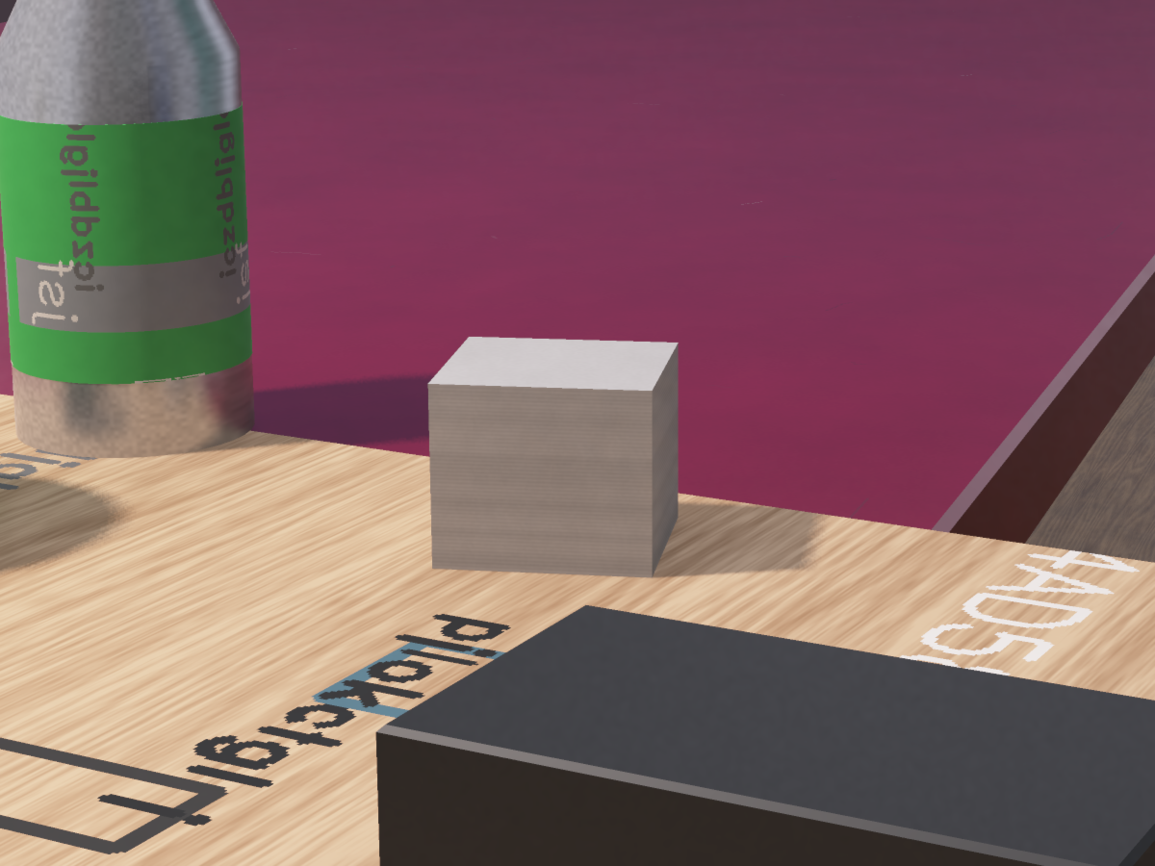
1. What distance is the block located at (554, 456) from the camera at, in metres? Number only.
0.463
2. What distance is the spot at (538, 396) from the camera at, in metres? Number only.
0.461
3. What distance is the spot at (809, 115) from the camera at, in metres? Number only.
0.980
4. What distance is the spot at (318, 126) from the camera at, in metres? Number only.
0.965
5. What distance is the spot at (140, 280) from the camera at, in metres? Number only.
0.534
